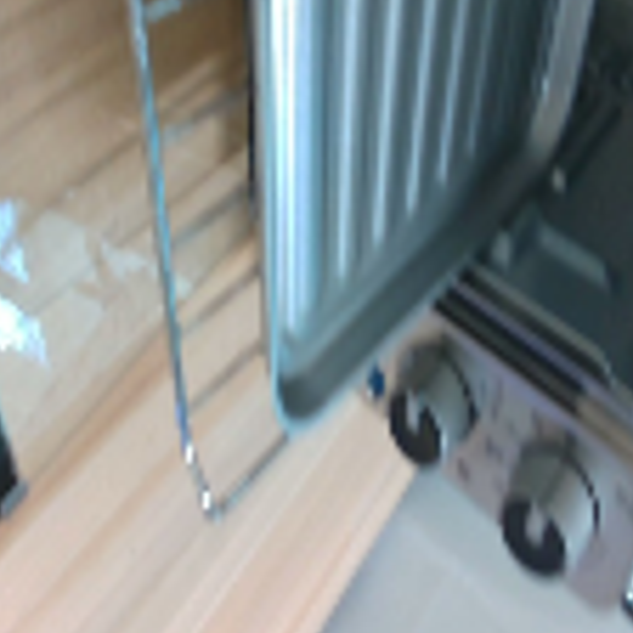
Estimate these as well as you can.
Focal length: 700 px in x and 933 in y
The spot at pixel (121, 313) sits 31.8 cm from the camera.
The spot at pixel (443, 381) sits 29.9 cm from the camera.
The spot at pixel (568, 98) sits 33.2 cm from the camera.
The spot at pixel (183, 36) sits 29.4 cm from the camera.
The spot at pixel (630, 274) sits 29.2 cm from the camera.
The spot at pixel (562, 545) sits 26.6 cm from the camera.
